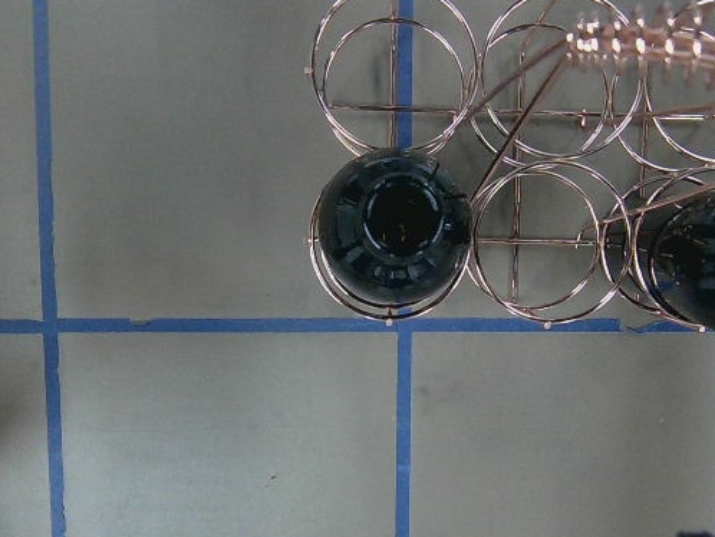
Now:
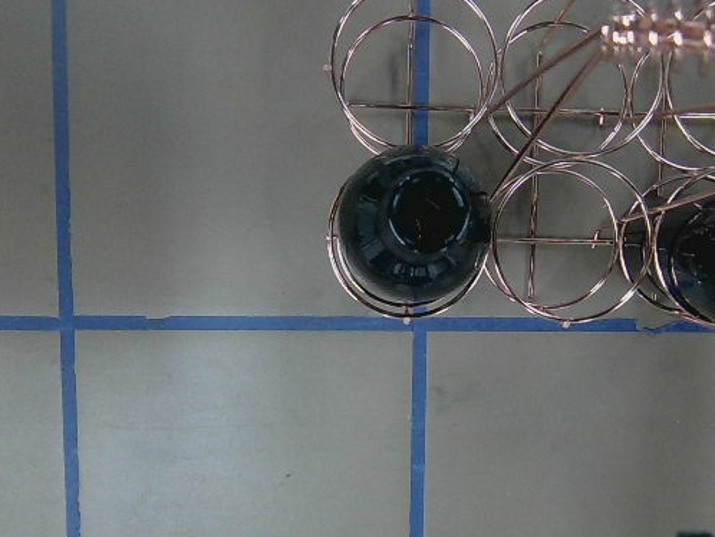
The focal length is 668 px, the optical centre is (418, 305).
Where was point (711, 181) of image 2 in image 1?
[691, 182]
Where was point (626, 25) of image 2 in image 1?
[590, 32]
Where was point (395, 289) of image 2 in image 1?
[377, 291]
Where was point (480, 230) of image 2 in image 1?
[460, 232]
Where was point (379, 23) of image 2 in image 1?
[361, 26]
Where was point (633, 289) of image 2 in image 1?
[614, 289]
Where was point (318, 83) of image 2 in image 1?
[299, 86]
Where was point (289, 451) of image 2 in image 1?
[274, 453]
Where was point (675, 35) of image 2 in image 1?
[639, 43]
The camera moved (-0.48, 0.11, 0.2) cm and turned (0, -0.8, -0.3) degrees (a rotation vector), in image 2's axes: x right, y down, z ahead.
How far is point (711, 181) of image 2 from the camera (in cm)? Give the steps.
Match in image 1: (691, 182)
Lens distortion: small
Without the rotation = (691, 182) rotated by (0, 0.8, 0.3) degrees = (703, 183)
Disparity in x = 703 - 711 = -8 px, too small to triangulate
Depth by eye ~ 44.8 cm
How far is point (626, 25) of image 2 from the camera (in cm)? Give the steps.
Match in image 1: (590, 32)
Lens distortion: small
Without the rotation = (590, 32) rotated by (0, 0.8, 0.3) degrees = (601, 32)
Disparity in x = 601 - 626 = -25 px
Pixels from centre = 601 - 418 = 183 px
Depth = (focal length * move right - pixels from centre * move ahead) / disparity = (668 * (-0.48) - 183 * 0.2) / (-25) = (-320.64 - 36.6) / (-25) = -357.24 / (-25) = 14.3 cm
